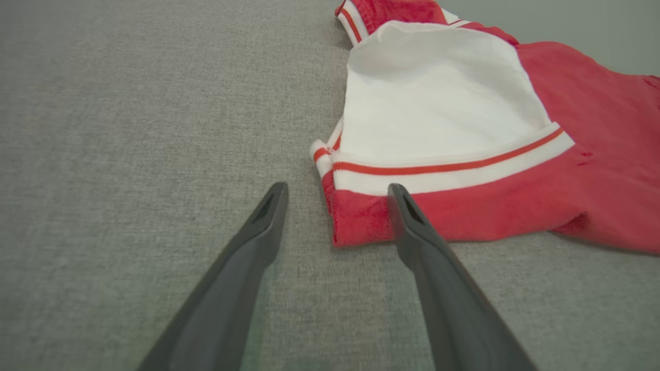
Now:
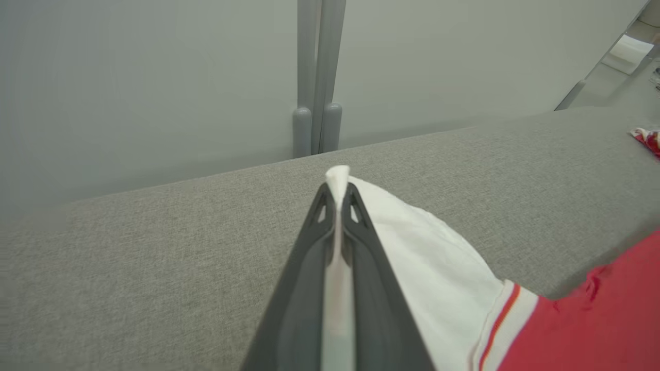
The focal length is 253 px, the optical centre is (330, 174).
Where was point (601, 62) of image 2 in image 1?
out of view
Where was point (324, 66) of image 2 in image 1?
out of view
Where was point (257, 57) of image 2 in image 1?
out of view
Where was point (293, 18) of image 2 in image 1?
out of view
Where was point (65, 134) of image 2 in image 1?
out of view
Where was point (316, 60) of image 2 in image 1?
out of view
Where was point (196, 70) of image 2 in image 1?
out of view
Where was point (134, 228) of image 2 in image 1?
out of view
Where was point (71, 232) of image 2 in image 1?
out of view
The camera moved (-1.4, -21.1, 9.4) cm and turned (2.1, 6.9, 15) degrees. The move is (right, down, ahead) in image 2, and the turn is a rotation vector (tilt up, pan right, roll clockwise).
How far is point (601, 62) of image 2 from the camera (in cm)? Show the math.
Same point in image 1: out of view, so can't triangulate
Depth ≈ 82.7 cm
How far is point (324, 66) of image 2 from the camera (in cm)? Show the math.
Same point in image 1: out of view, so can't triangulate
Depth ≈ 47.6 cm
